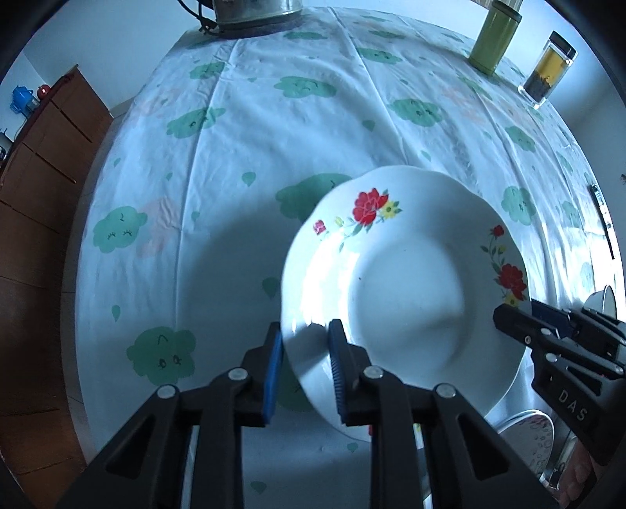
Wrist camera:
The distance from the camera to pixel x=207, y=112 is 19 cm.
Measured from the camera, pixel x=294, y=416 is 13 cm away.
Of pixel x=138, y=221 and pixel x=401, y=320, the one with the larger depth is pixel x=138, y=221.
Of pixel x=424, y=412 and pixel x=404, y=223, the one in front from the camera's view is pixel x=424, y=412.
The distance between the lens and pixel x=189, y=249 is 16 cm.
